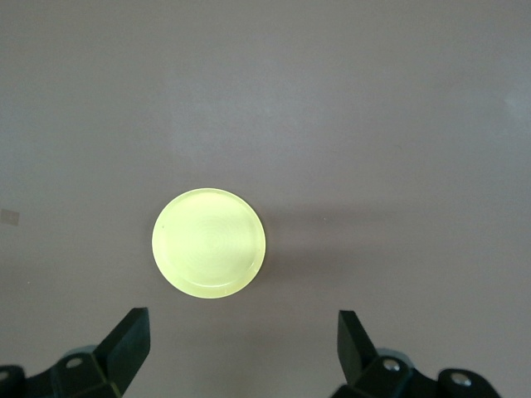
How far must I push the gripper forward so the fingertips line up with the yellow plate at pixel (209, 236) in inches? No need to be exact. 15 inches.
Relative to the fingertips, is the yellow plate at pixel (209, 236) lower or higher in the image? Higher.
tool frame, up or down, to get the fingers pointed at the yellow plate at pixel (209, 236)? Down.
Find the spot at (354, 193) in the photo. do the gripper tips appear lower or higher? Lower.
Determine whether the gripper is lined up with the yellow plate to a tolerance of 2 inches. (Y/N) N.
